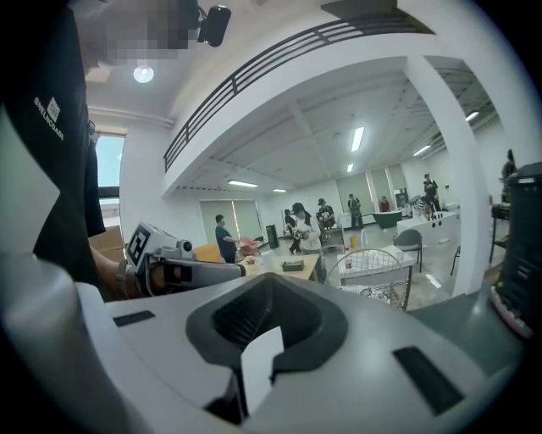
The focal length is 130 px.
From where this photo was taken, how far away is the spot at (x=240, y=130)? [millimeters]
1485 millimeters.
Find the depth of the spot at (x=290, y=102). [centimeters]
116.5 centimeters.
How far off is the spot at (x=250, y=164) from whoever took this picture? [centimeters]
305.5 centimeters.
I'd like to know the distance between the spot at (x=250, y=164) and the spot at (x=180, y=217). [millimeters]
2519 millimeters.
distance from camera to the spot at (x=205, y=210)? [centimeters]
407.2 centimeters.
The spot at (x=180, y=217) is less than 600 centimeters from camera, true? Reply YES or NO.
YES.
